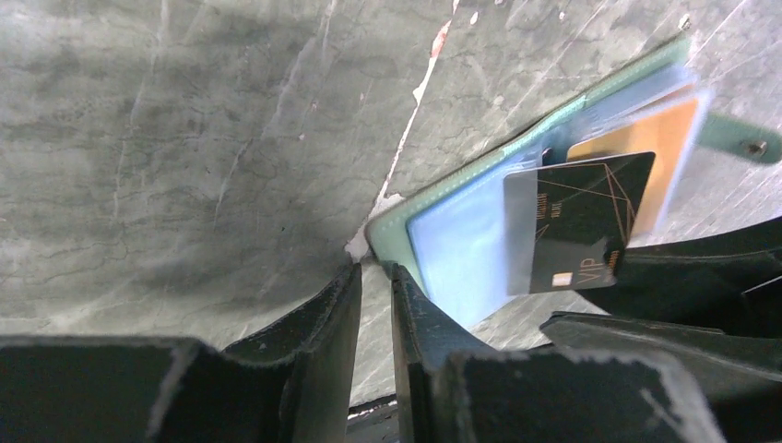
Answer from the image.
Distance from the claw tips to the dark credit card near (575, 222) is estimated at 91 mm.
From the fingertips, the distance to the orange card near (645, 149) comes to 123 mm.
